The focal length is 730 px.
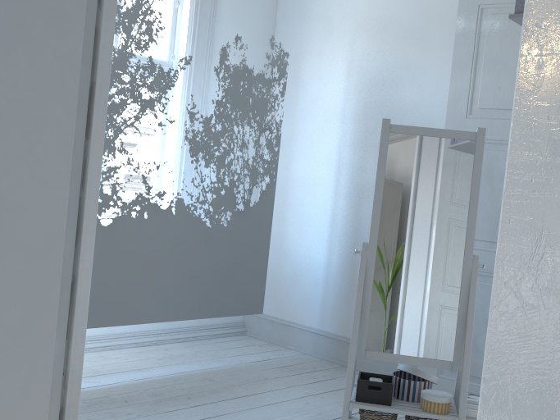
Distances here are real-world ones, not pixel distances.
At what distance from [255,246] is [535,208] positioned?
13.4 ft

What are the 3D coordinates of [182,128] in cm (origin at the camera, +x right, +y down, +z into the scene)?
(-64, -54, 482)

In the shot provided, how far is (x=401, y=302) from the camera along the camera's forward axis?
3.38 meters

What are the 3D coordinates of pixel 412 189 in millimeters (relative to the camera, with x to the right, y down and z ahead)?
(625, -99, 3411)

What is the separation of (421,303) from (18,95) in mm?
2232

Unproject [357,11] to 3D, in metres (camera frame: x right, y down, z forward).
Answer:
(0.52, -1.31, 4.79)

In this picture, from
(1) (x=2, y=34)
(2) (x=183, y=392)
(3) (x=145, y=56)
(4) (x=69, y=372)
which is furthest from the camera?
(3) (x=145, y=56)

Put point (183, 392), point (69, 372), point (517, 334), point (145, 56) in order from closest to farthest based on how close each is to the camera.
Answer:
1. point (517, 334)
2. point (69, 372)
3. point (183, 392)
4. point (145, 56)

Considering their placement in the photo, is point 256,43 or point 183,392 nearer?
point 183,392

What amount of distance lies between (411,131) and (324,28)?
5.97ft

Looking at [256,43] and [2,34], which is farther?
[256,43]

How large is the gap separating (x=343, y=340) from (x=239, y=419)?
1.40m

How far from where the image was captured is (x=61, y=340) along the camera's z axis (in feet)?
5.87

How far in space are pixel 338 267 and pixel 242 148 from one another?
102 centimetres

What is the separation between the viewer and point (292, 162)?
5.14 metres

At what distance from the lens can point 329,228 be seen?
192 inches

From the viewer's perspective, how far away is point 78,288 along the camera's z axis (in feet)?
5.88

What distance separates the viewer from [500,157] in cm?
386

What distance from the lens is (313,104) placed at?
16.5 feet

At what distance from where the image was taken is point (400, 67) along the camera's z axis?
4524 millimetres

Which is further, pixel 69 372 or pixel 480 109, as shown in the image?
pixel 480 109

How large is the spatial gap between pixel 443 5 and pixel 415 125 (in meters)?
0.73

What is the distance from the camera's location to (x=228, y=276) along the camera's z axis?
454cm
